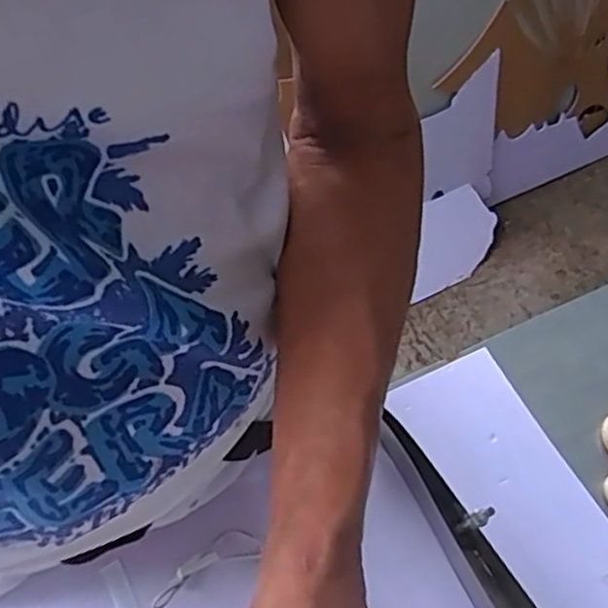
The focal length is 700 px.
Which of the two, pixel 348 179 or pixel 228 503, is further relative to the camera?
pixel 228 503

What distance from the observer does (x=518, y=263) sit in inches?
59.62

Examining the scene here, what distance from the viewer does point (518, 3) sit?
4.106ft

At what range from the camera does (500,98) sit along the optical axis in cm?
138.2

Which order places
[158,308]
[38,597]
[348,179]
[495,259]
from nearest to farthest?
[158,308] < [348,179] < [38,597] < [495,259]

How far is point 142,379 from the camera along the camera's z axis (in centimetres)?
31.4

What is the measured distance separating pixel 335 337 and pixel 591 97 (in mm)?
1471

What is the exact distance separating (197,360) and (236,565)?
20.7 cm

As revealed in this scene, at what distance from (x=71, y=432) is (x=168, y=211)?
10.1 cm

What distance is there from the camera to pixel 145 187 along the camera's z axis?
291 mm

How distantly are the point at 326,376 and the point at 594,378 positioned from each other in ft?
1.060

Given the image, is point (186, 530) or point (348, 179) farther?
point (186, 530)

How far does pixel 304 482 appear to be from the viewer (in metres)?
0.295

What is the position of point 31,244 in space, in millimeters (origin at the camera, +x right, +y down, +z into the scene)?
(-92, -21, 238)

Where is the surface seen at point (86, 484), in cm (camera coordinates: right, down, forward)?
(-9.5, 7.8, 32.1)

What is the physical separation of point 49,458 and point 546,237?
1.436 meters

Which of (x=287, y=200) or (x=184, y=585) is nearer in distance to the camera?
(x=287, y=200)

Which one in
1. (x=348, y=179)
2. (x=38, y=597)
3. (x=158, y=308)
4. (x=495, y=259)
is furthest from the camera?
(x=495, y=259)

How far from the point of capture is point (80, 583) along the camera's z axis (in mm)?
466

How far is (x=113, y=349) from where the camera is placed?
11.75 inches

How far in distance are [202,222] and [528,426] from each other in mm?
327

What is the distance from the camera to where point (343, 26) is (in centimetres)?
28.8

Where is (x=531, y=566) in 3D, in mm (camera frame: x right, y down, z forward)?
(156, 177, 495)
